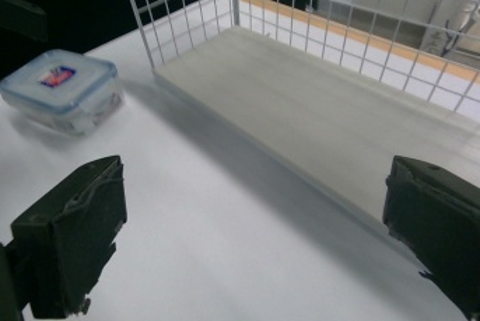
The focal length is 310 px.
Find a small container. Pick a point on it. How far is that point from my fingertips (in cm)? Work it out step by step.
Where the fingertips would meet: at (251, 170), depth ≈ 11.2 cm
Small container: at (62, 89), depth ≈ 32.6 cm
Forward = object depth − fingertip depth = 32.6 − 11.2 = 21.4 cm
Right of the fingertips ≈ -18.7 cm
Down from the fingertips ≈ -7.5 cm
Distance = √(forward² + right² + down²) = √(21.4² + (-18.7)² + (-7.5)²) = 29.4 cm
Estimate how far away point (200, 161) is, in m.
0.304
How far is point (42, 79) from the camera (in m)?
0.343
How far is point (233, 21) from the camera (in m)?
0.464
